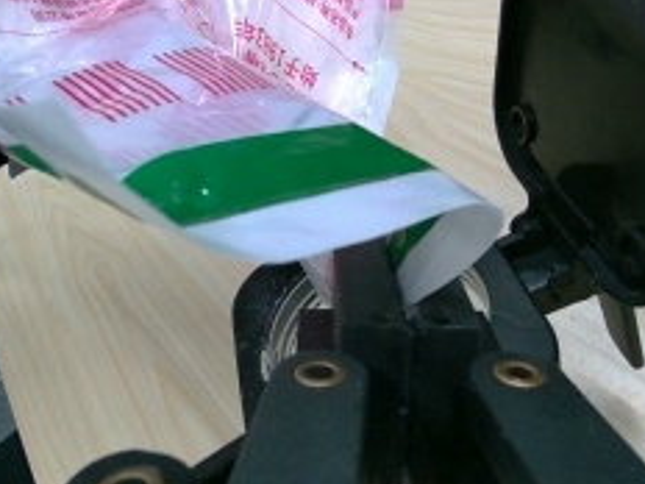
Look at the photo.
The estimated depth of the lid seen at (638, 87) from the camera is 10.2 cm.
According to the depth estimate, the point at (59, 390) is 29.3 cm from the camera.
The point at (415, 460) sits 8.2 cm from the camera.
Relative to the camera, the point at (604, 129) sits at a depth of 11.6 cm.
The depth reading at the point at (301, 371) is 7.4 cm.
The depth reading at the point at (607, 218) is 12.2 cm.
